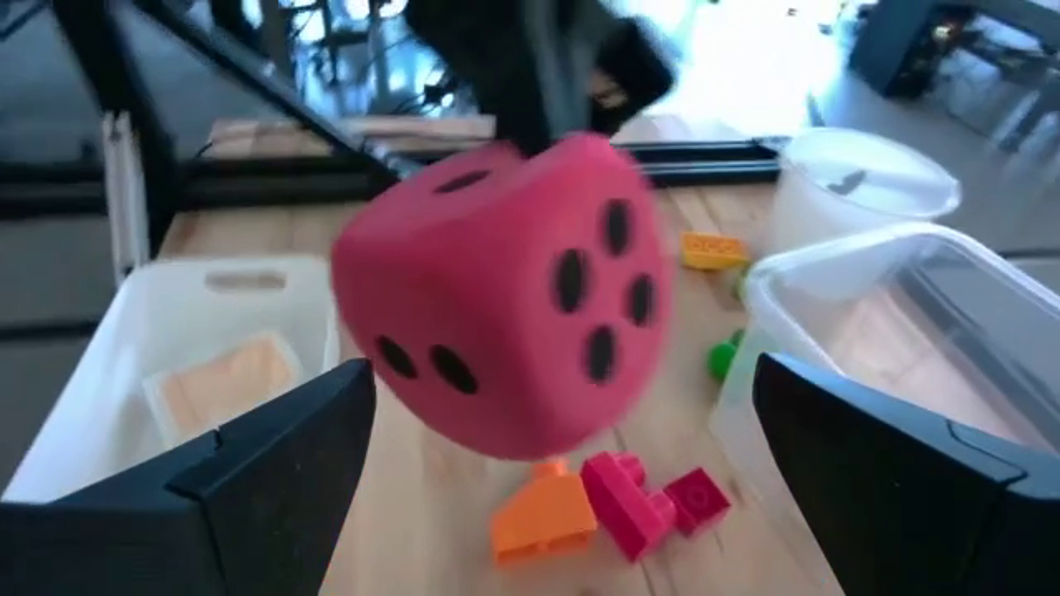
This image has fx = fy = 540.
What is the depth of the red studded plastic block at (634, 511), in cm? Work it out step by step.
True span ≈ 6.4 cm
Edge pixels: (594, 457), (659, 543)
Span in the image = sqrt((659 - 594)^2 + (543 - 457)^2) = 108 px
Distance from the camera = focal length * true span / span in the image = 540 * 6.4 / 108 = 32.0 cm
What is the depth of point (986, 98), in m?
2.806
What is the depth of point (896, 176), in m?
0.509
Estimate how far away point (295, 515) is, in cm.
7.6
